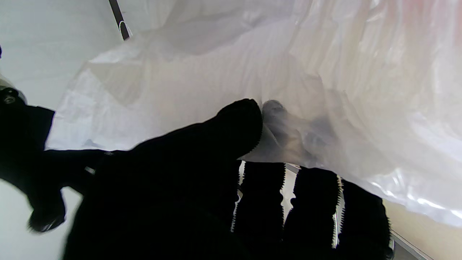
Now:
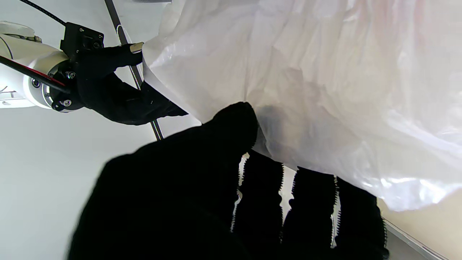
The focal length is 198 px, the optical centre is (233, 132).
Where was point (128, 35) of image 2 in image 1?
[130, 31]
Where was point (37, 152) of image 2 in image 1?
hidden
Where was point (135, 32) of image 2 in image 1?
[139, 29]
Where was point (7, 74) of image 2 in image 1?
out of view
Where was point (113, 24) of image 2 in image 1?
[115, 20]
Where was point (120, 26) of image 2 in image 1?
[122, 22]
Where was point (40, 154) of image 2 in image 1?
hidden
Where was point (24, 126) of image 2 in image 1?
hidden
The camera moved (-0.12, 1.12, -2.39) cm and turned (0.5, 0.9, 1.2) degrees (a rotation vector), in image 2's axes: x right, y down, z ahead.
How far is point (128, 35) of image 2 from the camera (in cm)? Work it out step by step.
Same point in image 1: (130, 31)
Lens distortion: small
Without the rotation = (130, 31) rotated by (-0.5, -0.9, -1.2) degrees = (124, 35)
Disparity in x = 124 − 128 = -4 px, too small to triangulate
Depth ≈ 107.1 cm
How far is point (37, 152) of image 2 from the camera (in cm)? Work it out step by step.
Same point in image 1: hidden, so can't triangulate
Depth ≈ 85.8 cm
